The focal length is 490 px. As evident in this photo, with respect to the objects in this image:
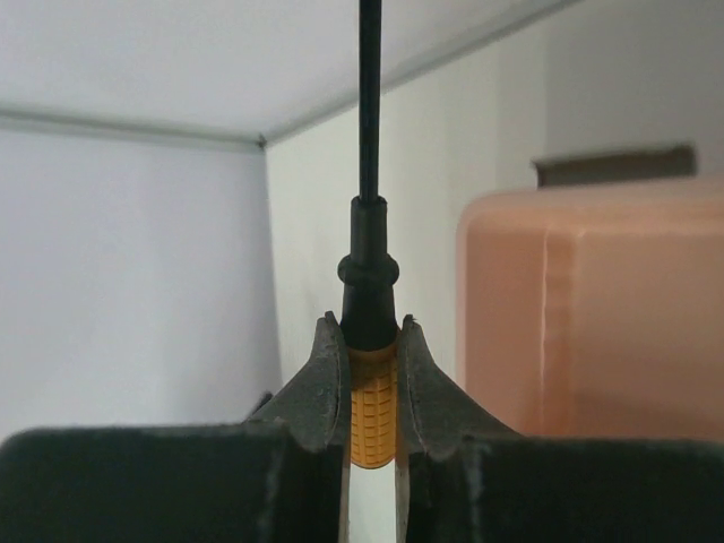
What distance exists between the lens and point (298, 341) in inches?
33.96

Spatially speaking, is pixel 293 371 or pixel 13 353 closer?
pixel 13 353

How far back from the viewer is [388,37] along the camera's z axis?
1.756 ft

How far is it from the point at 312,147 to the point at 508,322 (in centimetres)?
48.0

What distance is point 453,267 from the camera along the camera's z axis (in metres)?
0.57

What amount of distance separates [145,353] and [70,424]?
0.15m

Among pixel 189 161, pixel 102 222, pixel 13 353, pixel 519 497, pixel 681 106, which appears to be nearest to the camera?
pixel 519 497

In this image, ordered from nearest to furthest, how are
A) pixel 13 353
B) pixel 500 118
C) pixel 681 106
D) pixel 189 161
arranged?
pixel 681 106
pixel 500 118
pixel 13 353
pixel 189 161

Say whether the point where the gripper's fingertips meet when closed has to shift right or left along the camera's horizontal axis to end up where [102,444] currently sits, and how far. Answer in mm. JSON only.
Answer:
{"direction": "left", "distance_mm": 23}

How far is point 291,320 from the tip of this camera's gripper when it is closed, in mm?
741

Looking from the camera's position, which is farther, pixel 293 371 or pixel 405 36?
pixel 293 371

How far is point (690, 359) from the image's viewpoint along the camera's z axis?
37.9 centimetres

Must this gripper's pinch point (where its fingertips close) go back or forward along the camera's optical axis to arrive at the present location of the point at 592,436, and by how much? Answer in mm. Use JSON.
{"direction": "back", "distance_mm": 115}

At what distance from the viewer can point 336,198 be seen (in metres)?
0.74

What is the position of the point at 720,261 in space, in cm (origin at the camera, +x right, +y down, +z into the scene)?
(27.3, -0.7, 35.7)

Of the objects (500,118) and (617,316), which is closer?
(617,316)

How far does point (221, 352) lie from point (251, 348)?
6.1cm

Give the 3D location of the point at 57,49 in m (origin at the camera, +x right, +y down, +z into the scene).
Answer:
(-0.329, -0.240, 0.536)

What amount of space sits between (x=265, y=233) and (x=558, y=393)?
665 mm

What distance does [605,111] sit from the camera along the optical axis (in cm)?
41.6

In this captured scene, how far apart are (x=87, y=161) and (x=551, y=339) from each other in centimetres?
73.2

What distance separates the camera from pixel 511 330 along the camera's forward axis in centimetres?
41.4

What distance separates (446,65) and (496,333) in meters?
0.32

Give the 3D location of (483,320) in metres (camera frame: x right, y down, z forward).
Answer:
(0.098, 0.040, 0.390)

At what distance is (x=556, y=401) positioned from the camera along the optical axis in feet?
1.49

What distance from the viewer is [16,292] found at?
28.58 inches

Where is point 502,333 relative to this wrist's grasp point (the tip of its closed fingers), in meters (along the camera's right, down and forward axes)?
(0.114, 0.035, 0.257)
